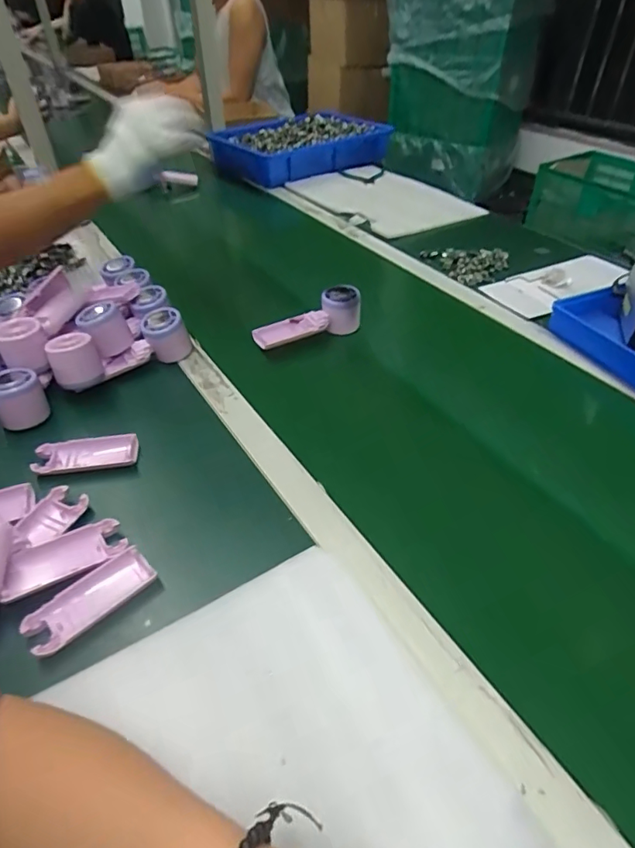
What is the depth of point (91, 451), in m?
0.549
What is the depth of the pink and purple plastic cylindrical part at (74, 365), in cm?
63.3
